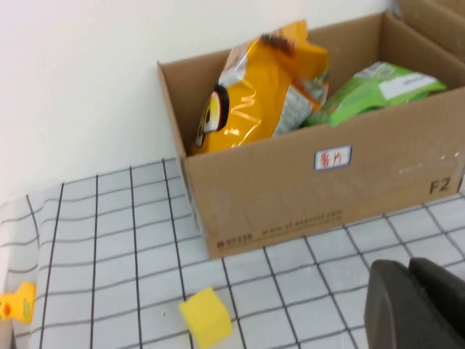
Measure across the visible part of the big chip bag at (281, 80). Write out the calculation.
Actual size ~ 14.2 cm
Endpoints: (204, 111), (327, 62)
Size in pixels = sqrt((327 - 204)**2 + (111 - 62)**2) = 132 px
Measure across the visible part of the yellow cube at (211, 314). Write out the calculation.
Actual size ~ 3.8 cm
Endpoints: (188, 328), (224, 307)
Size in pixels = sqrt((224 - 188)**2 + (328 - 307)**2) = 42 px
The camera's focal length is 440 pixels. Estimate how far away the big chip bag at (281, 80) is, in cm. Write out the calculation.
Distance = focal length * actual size / size in pixels = 440 * 14.2 / 132 = 47.3 cm
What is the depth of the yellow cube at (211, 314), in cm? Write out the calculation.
Distance = focal length * actual size / size in pixels = 440 * 3.8 / 42 = 39.8 cm
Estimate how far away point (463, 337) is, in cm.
8.4
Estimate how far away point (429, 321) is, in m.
0.081
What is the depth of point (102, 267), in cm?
51.6
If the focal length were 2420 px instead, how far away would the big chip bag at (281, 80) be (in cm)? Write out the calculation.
Distance = focal length * actual size / size in pixels = 2420 * 14.2 / 132 = 260.3 cm
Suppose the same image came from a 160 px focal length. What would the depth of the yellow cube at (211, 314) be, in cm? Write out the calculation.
Distance = focal length * actual size / size in pixels = 160 * 3.8 / 42 = 14.5 cm
